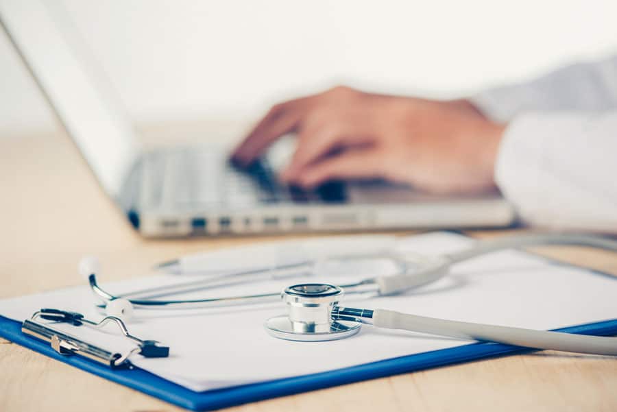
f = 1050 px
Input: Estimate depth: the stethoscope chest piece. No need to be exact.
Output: 561 mm.
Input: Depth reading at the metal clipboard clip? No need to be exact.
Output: 544 mm.
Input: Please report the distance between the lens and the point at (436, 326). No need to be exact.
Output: 548 mm.
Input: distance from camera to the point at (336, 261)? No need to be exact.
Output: 697 mm.
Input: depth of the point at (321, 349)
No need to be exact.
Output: 547 mm.
